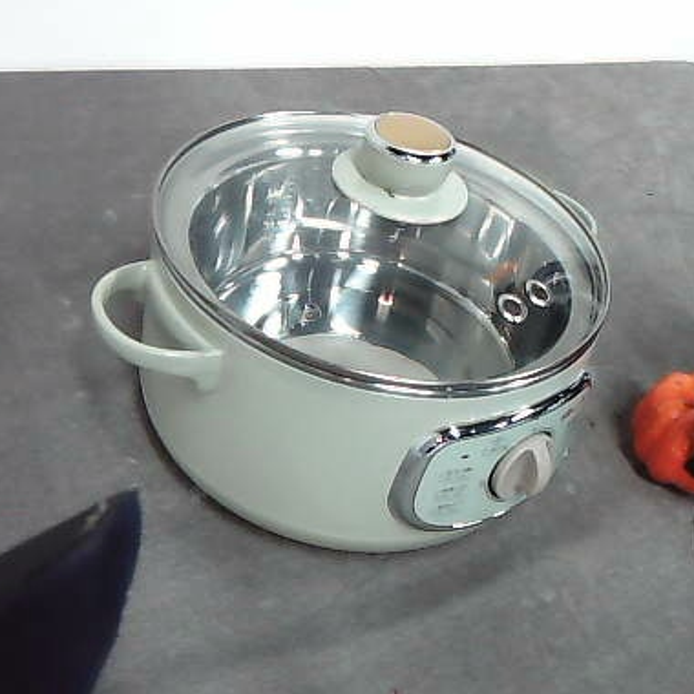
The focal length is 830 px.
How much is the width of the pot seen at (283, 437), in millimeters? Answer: 234
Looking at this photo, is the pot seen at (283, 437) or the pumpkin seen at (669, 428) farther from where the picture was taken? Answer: pumpkin
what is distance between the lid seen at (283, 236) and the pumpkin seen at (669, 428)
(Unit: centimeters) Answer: 26.4
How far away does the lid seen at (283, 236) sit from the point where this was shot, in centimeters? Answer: 50.1
